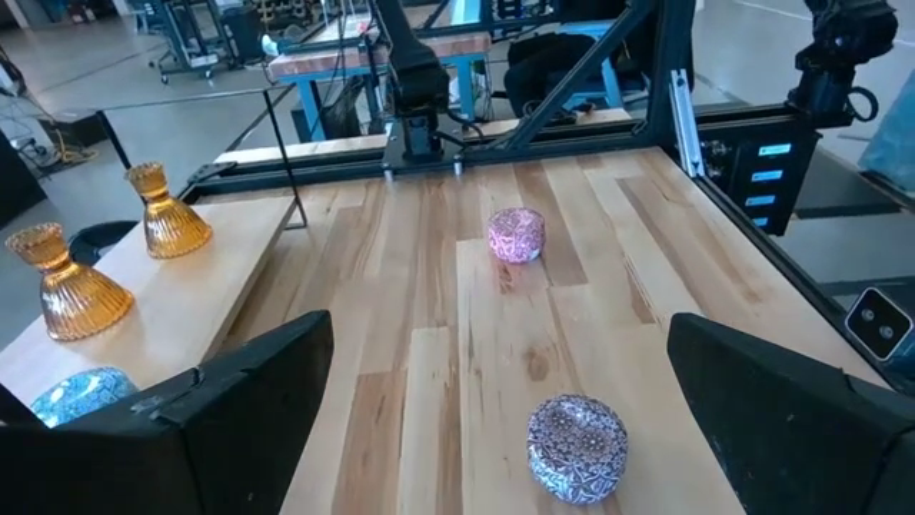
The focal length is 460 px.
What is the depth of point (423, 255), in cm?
54.5
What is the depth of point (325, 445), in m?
0.347
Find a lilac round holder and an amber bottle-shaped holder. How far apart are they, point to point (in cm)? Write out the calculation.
Lilac round holder: at (516, 223), depth ≈ 50.1 cm
Amber bottle-shaped holder: at (176, 229), depth ≈ 51.0 cm
Offset across the image ≈ 37.6 cm
Depth offset = 51.0 - 50.1 = 0.9 cm
Straight-line distance = √(offset across the image² + depth offset²) = √(37.6² + 0.9²) = 37.6 cm
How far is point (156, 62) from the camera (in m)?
4.672
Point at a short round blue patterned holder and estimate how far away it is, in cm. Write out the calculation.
Position in the image: (576, 431)
Edge pixels: (528, 449), (626, 449)
Apparent size = 626 - 528 = 98 px
Physical size ≈ 5.9 cm
Depth = focal length · physical size / apparent size = 460 · 5.9 / 98 = 27.7 cm
